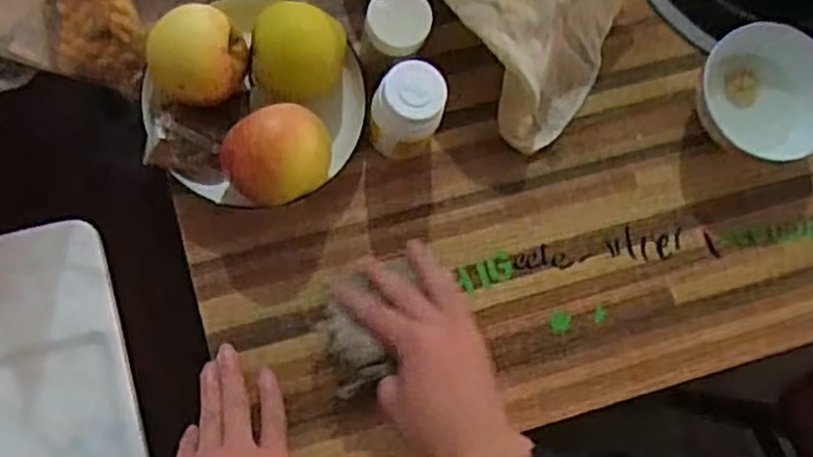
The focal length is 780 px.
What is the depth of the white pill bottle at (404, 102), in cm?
59.8
